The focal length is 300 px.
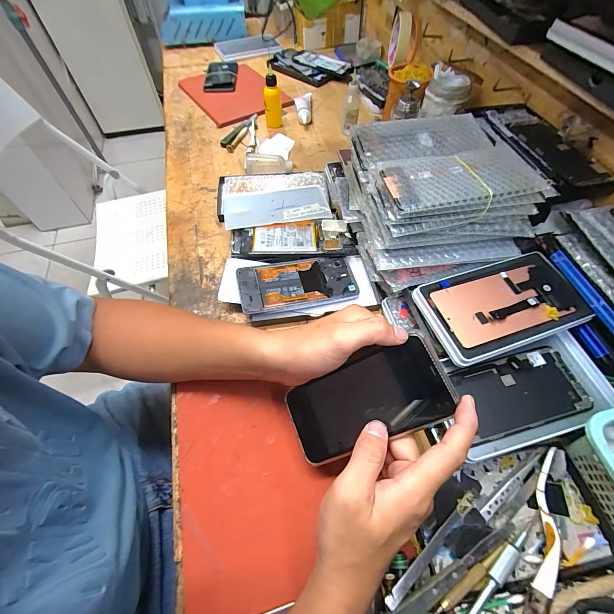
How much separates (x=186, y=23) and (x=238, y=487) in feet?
3.475

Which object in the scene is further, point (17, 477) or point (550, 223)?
point (550, 223)

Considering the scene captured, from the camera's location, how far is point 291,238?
1.463 ft

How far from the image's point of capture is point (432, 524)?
28.2 cm

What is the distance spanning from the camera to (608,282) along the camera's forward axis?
31.4cm

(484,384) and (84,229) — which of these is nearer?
(484,384)

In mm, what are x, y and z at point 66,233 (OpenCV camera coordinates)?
(-1045, -317, 1294)

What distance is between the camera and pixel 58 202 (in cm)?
123.7

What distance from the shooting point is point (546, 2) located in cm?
38.5

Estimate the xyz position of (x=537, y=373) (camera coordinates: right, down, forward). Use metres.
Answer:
(0.254, 0.074, 0.328)

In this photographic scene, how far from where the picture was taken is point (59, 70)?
1.245 meters

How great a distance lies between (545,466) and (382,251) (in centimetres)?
28.2

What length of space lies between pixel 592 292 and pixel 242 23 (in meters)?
1.006

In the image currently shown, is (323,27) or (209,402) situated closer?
(209,402)

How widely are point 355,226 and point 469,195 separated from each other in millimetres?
164

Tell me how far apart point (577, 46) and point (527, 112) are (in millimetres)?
145

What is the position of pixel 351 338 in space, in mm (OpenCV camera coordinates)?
(36, 25, 239)

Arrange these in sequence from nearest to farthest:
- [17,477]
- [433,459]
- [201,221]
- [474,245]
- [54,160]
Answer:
[433,459] → [17,477] → [474,245] → [201,221] → [54,160]

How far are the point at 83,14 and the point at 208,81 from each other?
1057mm

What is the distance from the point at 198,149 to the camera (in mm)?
594

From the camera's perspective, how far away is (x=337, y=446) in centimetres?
27.6

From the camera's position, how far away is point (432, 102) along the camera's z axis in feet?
1.705

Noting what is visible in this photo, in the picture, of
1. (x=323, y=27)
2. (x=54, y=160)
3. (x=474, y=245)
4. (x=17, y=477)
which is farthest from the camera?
(x=54, y=160)
